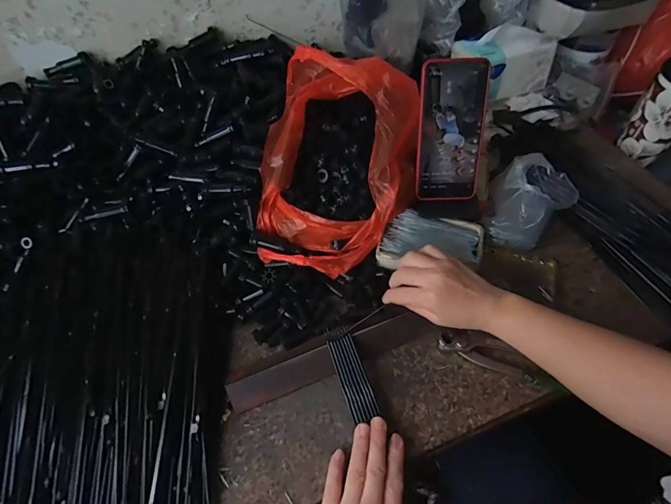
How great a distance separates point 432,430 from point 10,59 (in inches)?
29.83

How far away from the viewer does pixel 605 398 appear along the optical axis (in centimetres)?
34.0

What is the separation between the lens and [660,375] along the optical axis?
0.31 meters

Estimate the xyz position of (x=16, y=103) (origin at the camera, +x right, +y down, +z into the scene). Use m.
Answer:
(-0.453, -0.212, 0.541)

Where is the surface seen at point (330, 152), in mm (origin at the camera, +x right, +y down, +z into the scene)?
(-7, -135, 520)

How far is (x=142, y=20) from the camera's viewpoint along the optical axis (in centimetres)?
57.9

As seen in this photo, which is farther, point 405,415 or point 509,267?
point 509,267

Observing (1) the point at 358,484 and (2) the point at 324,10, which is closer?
(1) the point at 358,484

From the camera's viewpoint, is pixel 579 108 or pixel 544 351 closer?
pixel 544 351

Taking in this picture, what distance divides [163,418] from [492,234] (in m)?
0.46

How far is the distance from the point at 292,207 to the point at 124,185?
10.46 inches

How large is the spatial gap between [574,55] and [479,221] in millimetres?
414

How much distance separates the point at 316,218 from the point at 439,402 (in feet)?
0.82

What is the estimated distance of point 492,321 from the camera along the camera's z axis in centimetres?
38.4

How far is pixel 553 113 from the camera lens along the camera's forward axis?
646mm

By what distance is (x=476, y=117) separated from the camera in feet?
1.47

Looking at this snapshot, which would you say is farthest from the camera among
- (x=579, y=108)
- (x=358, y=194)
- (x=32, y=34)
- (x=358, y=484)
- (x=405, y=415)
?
(x=579, y=108)

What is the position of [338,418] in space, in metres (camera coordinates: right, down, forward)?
(0.003, 0.177, 0.405)

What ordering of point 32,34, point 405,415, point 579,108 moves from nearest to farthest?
point 405,415
point 32,34
point 579,108

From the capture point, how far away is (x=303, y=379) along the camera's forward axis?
421 millimetres

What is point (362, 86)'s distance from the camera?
0.47 m

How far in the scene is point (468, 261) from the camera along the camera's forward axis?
472 millimetres

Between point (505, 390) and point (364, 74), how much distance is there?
1.310 ft
